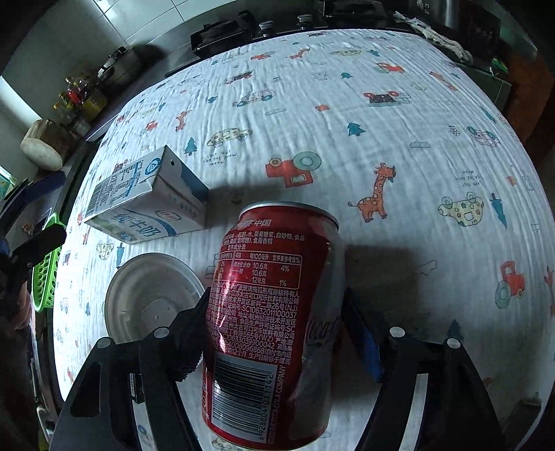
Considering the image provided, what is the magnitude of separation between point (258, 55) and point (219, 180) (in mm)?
294

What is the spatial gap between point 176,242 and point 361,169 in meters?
0.166

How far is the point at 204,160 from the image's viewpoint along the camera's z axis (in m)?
0.200

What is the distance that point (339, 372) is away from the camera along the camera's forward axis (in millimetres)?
109

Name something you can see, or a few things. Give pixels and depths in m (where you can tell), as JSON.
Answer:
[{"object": "red drink can", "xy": [270, 277], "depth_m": 0.075}, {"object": "green basket", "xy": [43, 277]}]

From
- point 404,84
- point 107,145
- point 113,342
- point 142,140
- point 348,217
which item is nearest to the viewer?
point 113,342

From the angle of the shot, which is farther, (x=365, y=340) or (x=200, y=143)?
(x=200, y=143)

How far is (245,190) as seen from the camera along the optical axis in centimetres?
17.1

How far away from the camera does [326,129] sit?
173 millimetres

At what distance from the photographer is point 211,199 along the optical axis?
178 millimetres

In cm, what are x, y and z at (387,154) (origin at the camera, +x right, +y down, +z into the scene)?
(9.1, -6.6, 14.9)

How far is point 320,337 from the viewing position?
71mm

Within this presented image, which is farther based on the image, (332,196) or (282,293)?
(332,196)

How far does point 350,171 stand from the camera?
152mm

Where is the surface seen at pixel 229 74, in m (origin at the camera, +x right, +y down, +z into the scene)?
(-0.079, -0.270, 0.274)

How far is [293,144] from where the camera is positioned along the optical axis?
17.6 centimetres

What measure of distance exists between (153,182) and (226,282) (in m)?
0.084
